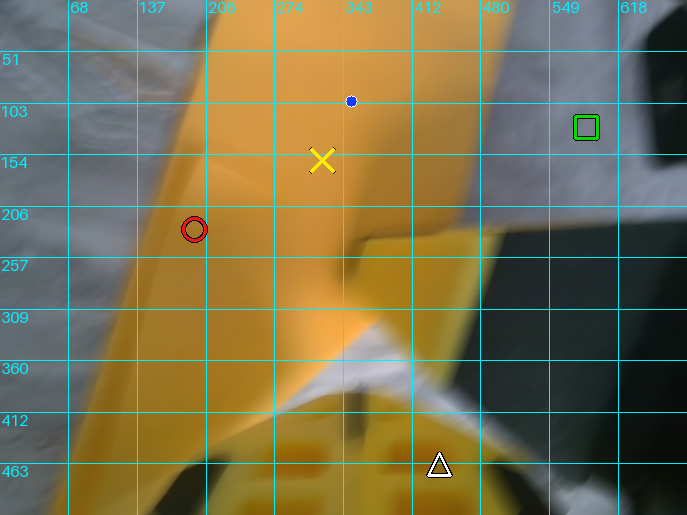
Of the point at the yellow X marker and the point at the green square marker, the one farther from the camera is the point at the green square marker.
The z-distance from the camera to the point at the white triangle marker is 7.1 centimeters.
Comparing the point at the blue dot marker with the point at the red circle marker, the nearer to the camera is the point at the red circle marker.
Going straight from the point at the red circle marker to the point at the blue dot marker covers 5.3 centimeters.
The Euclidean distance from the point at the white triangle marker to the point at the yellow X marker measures 7.4 centimeters.
